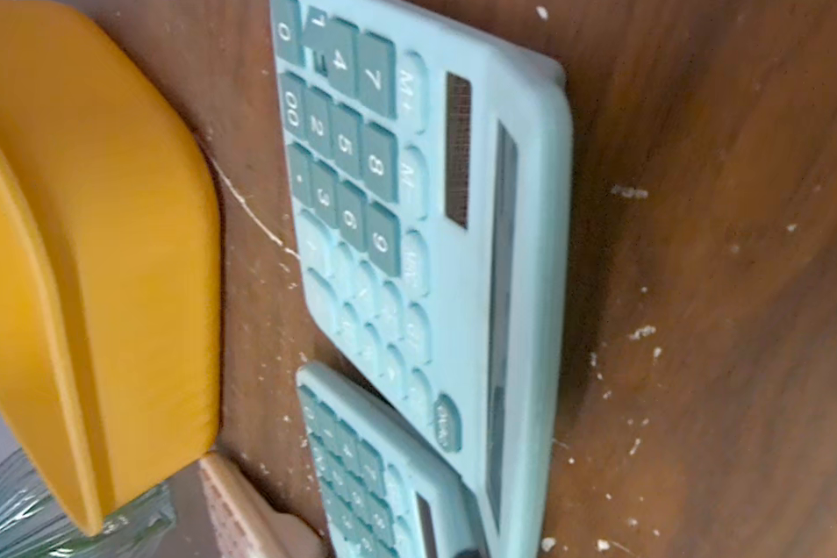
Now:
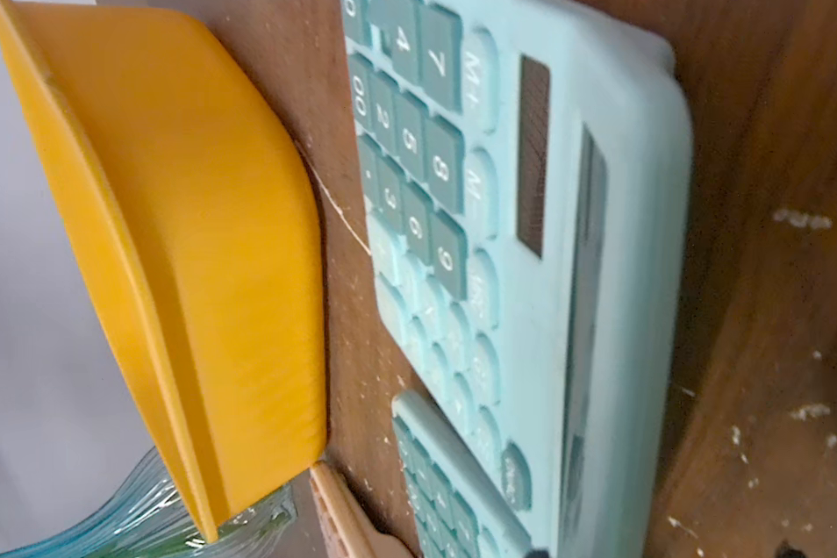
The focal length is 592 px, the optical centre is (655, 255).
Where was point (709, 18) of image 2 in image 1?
[562, 49]
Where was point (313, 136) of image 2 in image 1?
[214, 129]
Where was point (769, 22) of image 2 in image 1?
[601, 54]
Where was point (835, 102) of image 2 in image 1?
[645, 111]
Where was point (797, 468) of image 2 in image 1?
[636, 377]
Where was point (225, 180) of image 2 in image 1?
[125, 168]
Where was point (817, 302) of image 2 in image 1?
[641, 251]
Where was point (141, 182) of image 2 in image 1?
[42, 169]
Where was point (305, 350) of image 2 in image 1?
[202, 335]
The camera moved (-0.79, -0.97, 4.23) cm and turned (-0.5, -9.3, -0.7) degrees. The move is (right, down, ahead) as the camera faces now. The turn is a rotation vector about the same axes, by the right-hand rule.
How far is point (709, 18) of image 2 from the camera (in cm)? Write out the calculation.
In image 1: (562, 49)
Lens distortion: small, but non-square pixels can throw off triangulation
Estimated depth ≈ 10.2 cm
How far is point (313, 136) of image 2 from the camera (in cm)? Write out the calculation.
In image 1: (214, 129)
Lens distortion: small, but non-square pixels can throw off triangulation
Estimated depth ≈ 22.7 cm
